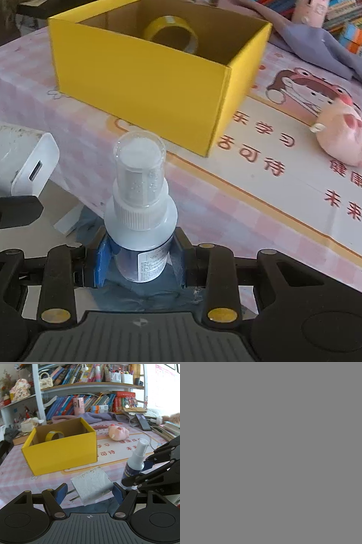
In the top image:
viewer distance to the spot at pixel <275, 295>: 7 cm
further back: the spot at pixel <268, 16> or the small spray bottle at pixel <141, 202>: The spot at pixel <268, 16>
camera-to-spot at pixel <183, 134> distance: 32 cm
